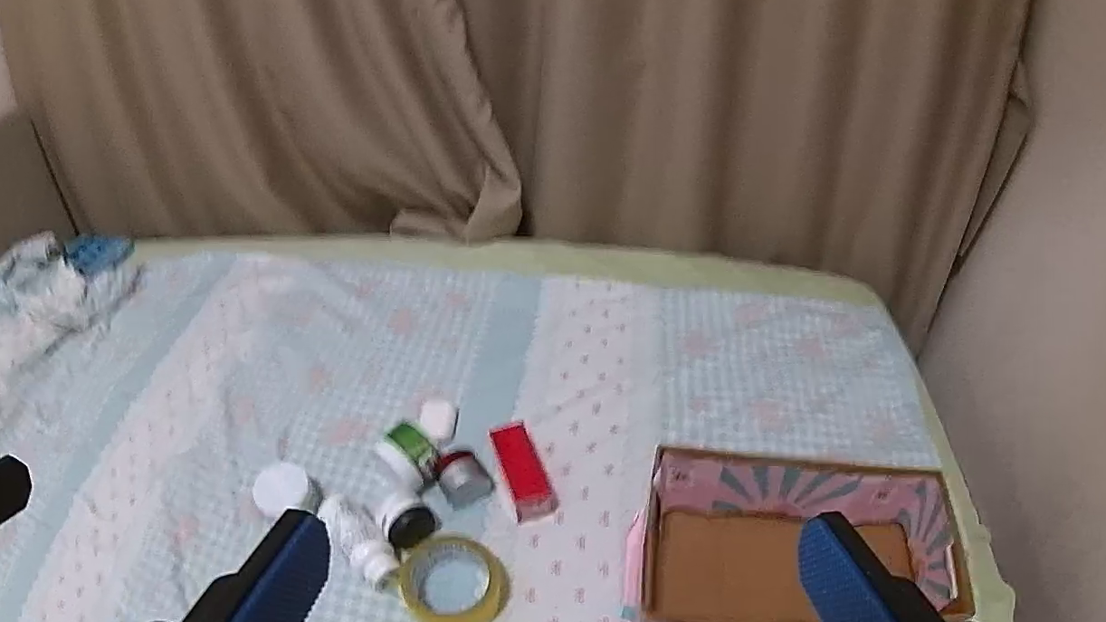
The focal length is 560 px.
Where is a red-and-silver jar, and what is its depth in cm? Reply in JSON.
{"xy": [463, 476], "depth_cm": 56.9}
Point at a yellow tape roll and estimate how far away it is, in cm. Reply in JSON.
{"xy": [456, 587], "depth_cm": 50.9}
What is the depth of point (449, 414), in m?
0.669
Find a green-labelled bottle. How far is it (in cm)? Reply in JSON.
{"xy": [405, 449], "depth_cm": 57.1}
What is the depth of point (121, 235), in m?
1.074
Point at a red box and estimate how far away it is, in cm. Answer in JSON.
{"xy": [522, 473], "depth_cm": 57.4}
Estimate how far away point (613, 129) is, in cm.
86.2
